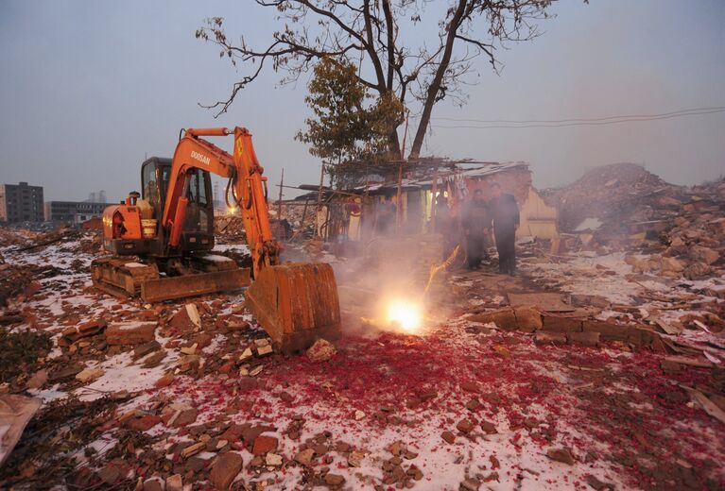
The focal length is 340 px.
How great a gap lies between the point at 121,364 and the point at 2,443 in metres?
2.10

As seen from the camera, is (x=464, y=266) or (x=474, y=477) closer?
(x=474, y=477)

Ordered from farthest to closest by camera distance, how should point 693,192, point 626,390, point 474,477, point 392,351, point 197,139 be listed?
point 693,192 > point 197,139 > point 392,351 > point 626,390 > point 474,477

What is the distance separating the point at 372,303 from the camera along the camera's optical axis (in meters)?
6.21

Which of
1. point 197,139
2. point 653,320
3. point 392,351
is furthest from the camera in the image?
point 197,139

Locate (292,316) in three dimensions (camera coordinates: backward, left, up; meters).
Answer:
(-3.75, 0.78, -0.79)

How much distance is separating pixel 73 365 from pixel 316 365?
9.76 feet

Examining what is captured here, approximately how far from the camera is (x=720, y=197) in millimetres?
13906

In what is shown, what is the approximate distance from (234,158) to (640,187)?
78.3 feet

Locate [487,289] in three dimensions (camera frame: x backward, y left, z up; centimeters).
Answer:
(-756, -279, -98)

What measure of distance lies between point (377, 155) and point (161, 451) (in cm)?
1540

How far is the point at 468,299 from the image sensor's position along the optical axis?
6742 millimetres

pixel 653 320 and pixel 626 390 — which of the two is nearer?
pixel 626 390

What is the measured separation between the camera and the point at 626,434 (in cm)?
258

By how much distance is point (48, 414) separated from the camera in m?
2.86

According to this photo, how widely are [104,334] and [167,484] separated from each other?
11.3 ft

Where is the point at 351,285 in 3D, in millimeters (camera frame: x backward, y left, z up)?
(-7762, 260, -921)

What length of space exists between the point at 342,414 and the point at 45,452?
7.11ft

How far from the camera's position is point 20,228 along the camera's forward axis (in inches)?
1126

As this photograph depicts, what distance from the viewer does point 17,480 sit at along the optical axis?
2.18m

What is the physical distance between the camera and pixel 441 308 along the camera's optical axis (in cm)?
612

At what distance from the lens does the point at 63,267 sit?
1103 cm

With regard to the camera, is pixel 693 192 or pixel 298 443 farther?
pixel 693 192
